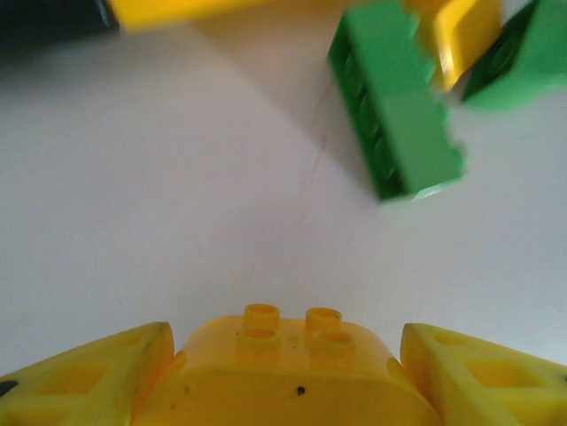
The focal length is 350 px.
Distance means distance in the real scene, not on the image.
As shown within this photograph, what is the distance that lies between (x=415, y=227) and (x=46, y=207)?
0.467ft

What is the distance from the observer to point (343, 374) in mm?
61

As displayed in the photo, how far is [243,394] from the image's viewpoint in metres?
0.059

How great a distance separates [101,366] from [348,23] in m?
0.115

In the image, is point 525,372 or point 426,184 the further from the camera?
point 426,184

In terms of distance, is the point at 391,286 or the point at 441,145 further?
the point at 391,286

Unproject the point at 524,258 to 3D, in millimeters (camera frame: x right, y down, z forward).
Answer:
(98, 19, 140)

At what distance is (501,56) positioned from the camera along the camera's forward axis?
12.2 cm

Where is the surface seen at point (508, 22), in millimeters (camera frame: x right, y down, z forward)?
(82, -69, 126)

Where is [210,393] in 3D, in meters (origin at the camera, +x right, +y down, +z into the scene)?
(-0.013, 0.031, 0.059)

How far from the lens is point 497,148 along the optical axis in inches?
5.56

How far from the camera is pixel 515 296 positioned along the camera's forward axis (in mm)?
139

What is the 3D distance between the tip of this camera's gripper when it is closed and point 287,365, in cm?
3.2

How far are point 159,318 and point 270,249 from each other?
0.049 m

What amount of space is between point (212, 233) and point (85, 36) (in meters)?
0.076

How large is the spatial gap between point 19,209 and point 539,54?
0.189 m

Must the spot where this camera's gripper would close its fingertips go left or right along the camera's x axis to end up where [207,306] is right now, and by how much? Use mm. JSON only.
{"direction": "left", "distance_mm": 31}

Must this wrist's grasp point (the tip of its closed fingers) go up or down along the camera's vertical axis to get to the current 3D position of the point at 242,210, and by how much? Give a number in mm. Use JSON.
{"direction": "up", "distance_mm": 36}

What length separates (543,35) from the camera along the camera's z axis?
0.111 meters

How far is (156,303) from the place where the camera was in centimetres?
13.1

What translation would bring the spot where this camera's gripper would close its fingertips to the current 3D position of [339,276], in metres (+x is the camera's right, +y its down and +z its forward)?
(0.020, -0.010, 0.042)

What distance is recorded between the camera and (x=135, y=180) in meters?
0.133

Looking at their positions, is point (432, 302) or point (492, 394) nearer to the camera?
point (492, 394)

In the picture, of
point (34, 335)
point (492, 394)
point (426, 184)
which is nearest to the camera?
point (492, 394)

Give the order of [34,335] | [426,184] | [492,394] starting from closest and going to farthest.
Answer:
[492,394] → [426,184] → [34,335]

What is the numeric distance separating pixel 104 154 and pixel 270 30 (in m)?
0.081

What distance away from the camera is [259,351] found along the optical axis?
6.6 centimetres
